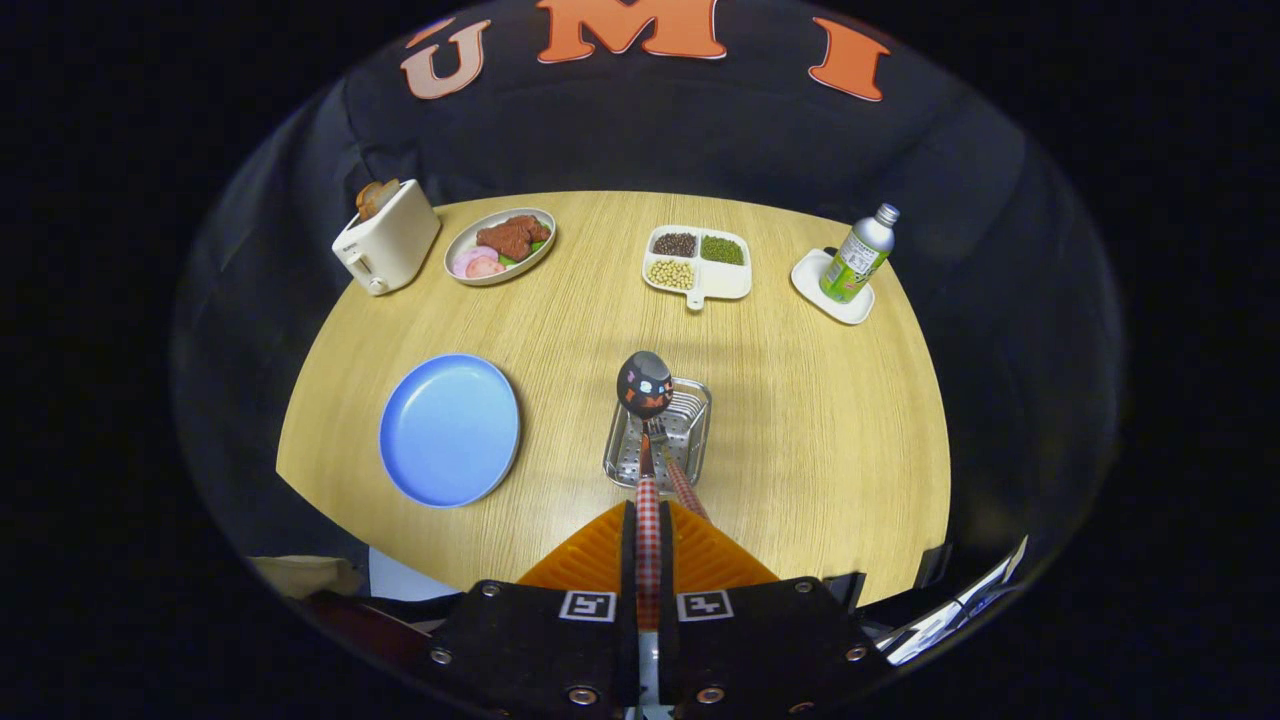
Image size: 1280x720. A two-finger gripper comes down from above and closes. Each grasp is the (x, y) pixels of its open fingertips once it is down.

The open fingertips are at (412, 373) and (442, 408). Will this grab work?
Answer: Yes

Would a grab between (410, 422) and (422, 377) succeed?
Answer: No

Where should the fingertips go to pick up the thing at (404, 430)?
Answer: [[479, 477], [501, 511]]

